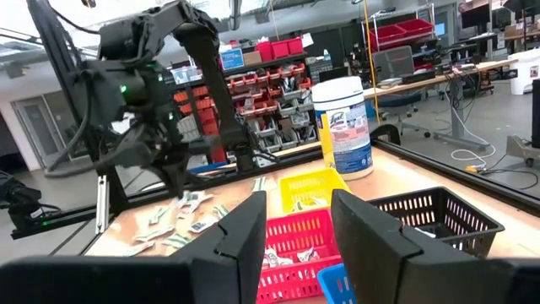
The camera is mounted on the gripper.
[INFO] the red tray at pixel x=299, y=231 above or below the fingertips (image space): Below.
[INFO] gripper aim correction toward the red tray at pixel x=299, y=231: Right by 3 cm / down by 19 cm.
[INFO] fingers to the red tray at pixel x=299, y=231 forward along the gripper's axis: 24 cm.
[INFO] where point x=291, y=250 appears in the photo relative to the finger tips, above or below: Below.
